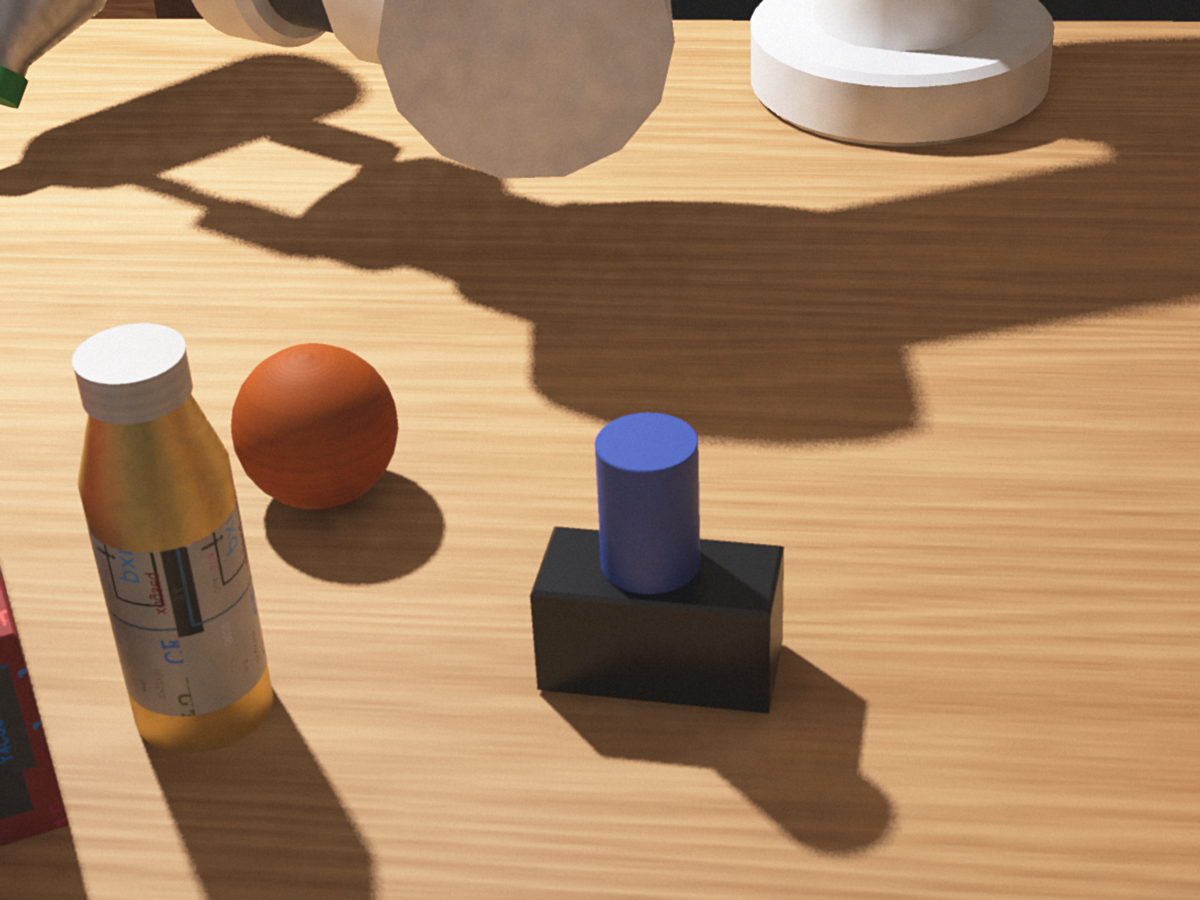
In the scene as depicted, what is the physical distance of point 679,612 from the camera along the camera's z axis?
56.8cm

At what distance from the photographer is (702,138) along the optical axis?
902 millimetres

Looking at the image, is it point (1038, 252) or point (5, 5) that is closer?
point (1038, 252)

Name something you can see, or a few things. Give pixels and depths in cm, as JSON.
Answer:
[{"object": "bottle", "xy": [169, 544], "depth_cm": 53.9}, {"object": "block", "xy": [660, 633], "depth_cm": 57.4}]

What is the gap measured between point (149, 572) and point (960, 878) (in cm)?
23.7

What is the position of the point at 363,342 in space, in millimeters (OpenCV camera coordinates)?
(-93, -42, 768)

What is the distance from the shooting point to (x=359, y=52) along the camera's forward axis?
0.78 metres

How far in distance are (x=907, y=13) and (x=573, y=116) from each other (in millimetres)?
223

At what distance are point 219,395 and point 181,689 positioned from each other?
19.7 centimetres

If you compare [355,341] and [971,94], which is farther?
[971,94]

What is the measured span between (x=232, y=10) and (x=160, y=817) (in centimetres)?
37.2

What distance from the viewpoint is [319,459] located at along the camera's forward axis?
64.5cm

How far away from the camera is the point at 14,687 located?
1.729 ft

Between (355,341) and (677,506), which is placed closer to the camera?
(677,506)

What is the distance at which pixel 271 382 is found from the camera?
25.54 inches

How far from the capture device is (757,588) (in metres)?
0.57

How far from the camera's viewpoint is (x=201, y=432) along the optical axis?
53.8 centimetres

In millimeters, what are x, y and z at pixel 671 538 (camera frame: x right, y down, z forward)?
(20, 25, 561)
